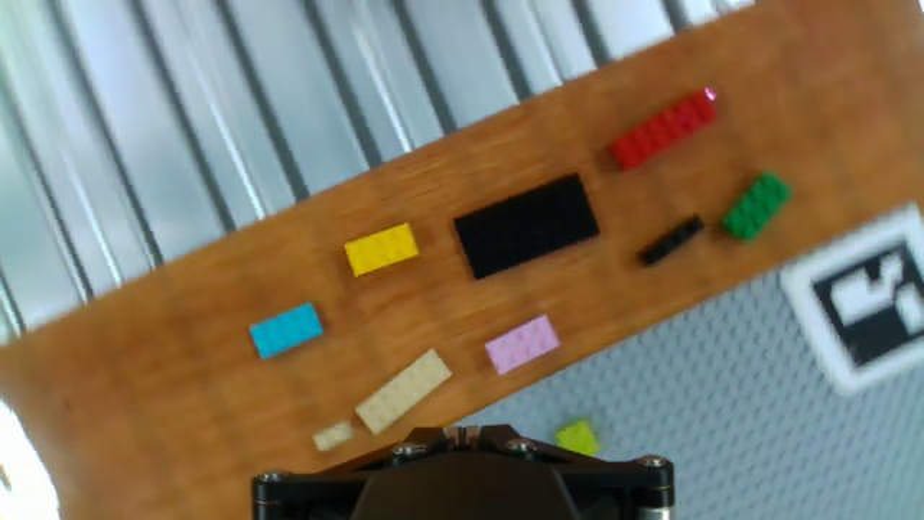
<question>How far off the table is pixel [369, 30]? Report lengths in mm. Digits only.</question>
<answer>0</answer>
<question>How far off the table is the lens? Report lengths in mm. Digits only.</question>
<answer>311</answer>
